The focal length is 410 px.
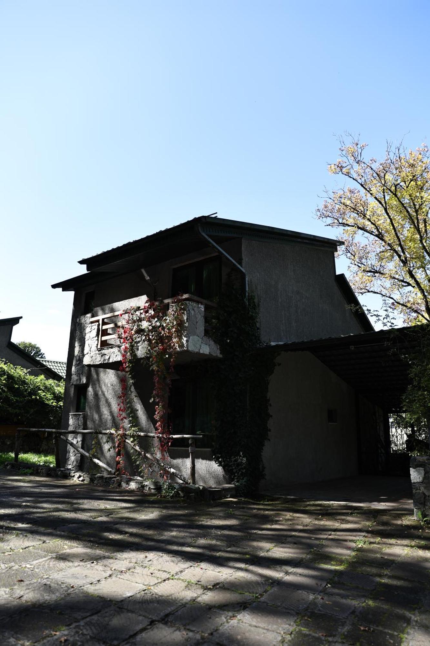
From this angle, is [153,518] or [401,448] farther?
[401,448]

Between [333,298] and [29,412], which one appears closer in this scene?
[333,298]

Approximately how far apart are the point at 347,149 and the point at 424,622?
19.0 m

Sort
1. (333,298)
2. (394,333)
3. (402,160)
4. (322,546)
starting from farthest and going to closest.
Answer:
(402,160), (333,298), (394,333), (322,546)

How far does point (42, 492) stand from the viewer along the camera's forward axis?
8.65 m

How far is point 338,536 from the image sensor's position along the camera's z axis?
5578 millimetres

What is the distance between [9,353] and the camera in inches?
947

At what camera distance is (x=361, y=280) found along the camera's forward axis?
68.5 feet

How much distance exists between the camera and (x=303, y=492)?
938 cm

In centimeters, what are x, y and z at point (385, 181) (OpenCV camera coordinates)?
(752, -626, 1803)

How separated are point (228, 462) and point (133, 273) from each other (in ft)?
22.1

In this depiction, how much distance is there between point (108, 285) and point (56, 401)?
8.66 m

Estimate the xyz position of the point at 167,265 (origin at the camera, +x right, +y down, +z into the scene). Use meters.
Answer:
(-1.41, -1.70, 12.14)

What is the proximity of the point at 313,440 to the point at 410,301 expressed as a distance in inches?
463

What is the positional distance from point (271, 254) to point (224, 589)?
30.0 feet

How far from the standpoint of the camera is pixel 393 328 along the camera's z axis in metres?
7.70

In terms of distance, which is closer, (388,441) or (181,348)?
(181,348)

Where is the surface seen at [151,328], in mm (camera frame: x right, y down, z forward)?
(-1526, 136, 9789)

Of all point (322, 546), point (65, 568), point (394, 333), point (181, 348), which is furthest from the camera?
point (181, 348)

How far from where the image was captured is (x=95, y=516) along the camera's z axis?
643cm

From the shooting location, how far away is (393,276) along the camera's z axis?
20.2 meters

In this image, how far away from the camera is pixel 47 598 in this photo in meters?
3.34

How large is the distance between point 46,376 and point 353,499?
21.1m
